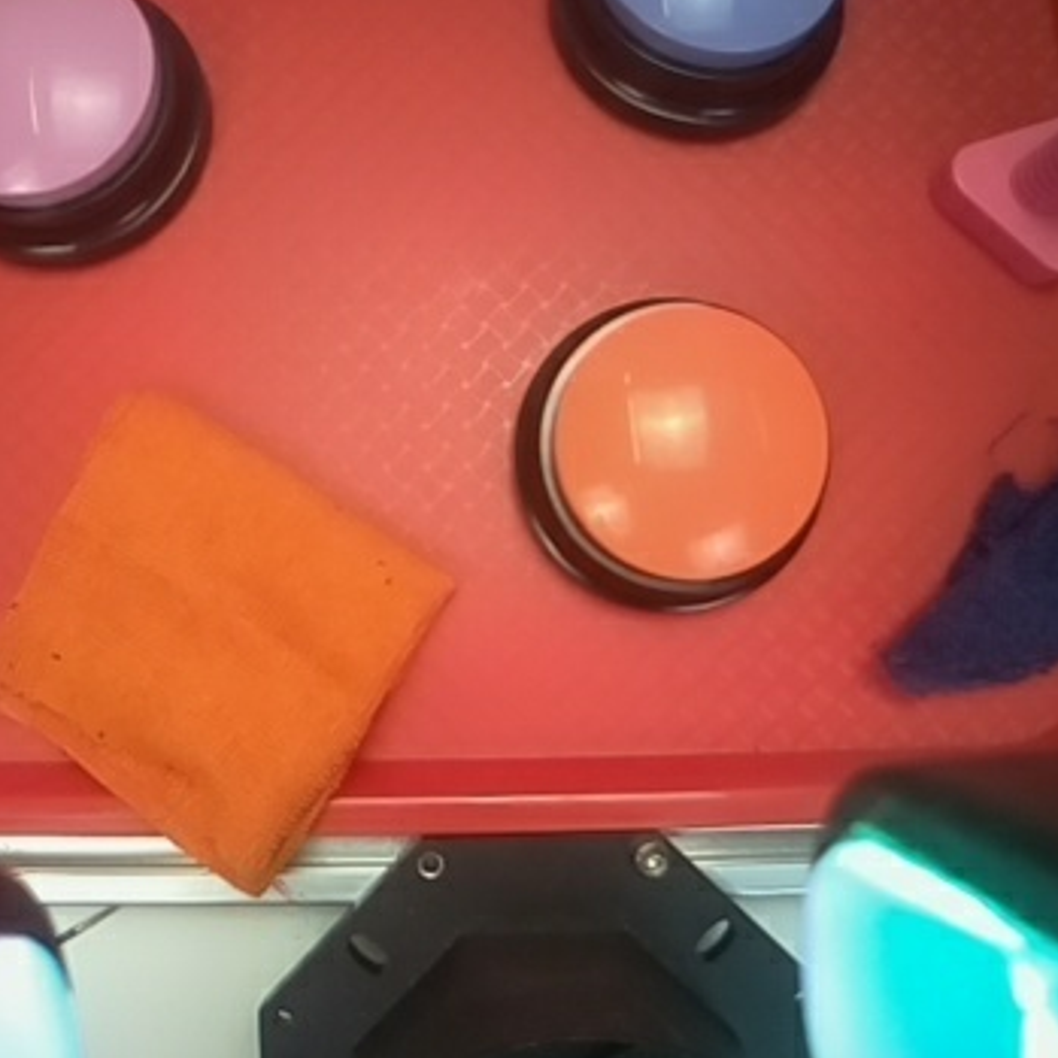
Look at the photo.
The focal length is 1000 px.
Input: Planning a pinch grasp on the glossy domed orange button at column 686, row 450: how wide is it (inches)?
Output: 2.9 in
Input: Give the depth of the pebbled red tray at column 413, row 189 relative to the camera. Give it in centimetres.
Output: 29.1 cm
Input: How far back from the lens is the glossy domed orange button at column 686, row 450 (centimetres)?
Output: 25.5 cm
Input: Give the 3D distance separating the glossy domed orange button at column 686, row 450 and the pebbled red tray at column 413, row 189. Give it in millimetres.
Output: 114 mm
